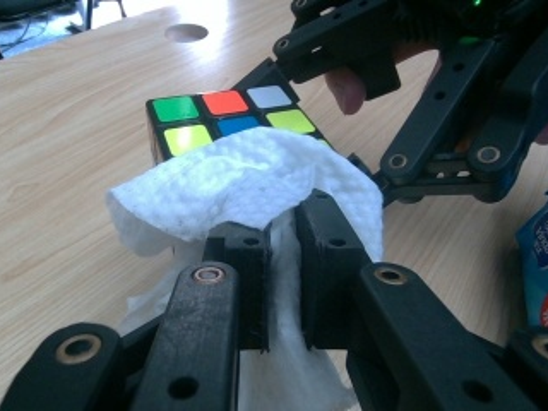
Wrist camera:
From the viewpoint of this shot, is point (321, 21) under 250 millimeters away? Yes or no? yes
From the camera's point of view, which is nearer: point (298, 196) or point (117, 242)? point (298, 196)
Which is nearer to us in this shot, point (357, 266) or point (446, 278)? point (357, 266)
